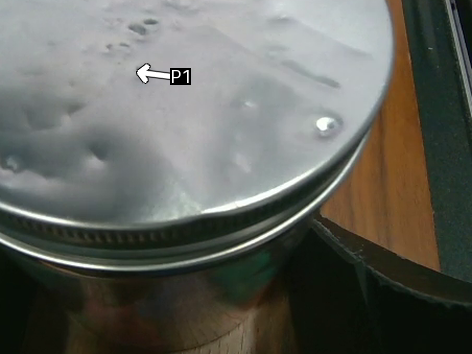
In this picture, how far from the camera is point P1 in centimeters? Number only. 6.0
